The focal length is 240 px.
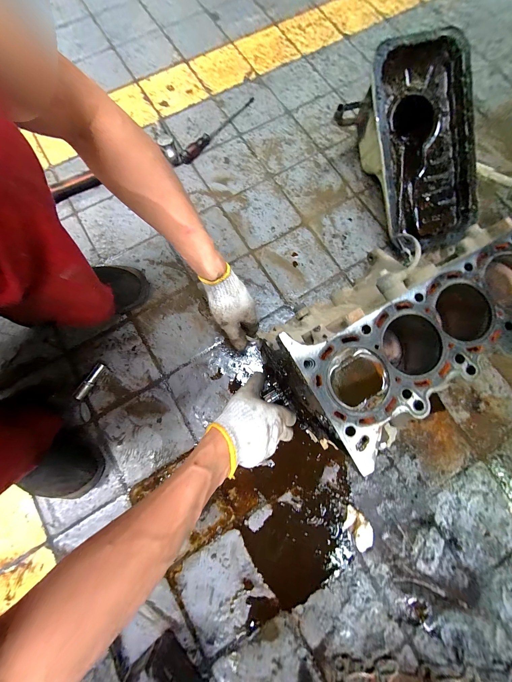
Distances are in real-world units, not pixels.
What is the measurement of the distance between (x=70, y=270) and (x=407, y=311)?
1.353ft

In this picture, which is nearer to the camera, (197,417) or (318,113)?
(197,417)

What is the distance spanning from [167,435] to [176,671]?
345 mm

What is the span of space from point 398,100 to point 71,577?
0.89 metres

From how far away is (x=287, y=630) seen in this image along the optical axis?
1.355ft

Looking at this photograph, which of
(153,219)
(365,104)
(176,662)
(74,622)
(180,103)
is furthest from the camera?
(180,103)

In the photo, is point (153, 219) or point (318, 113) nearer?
point (153, 219)

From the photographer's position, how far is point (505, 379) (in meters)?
0.51

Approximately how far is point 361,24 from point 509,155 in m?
0.63

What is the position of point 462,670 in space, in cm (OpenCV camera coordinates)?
(34.5, 55.1, 40.4)

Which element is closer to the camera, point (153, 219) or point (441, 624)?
point (153, 219)

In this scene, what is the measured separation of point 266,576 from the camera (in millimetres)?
432

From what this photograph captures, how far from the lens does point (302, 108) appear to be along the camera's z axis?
2.192 ft

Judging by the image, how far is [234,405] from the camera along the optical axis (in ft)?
1.14

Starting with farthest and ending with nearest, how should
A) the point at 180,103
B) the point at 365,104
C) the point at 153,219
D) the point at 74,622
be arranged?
the point at 180,103
the point at 365,104
the point at 153,219
the point at 74,622

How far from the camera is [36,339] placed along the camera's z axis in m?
0.51

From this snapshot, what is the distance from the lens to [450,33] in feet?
1.55

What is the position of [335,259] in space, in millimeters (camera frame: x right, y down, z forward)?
(187, -191, 567)

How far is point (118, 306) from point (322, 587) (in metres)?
0.67

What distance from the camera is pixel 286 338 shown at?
0.865 ft

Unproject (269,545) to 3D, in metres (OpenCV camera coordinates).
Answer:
(0.025, 0.372, 0.440)

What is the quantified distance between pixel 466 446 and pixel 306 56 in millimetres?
1114

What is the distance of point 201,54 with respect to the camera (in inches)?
27.50
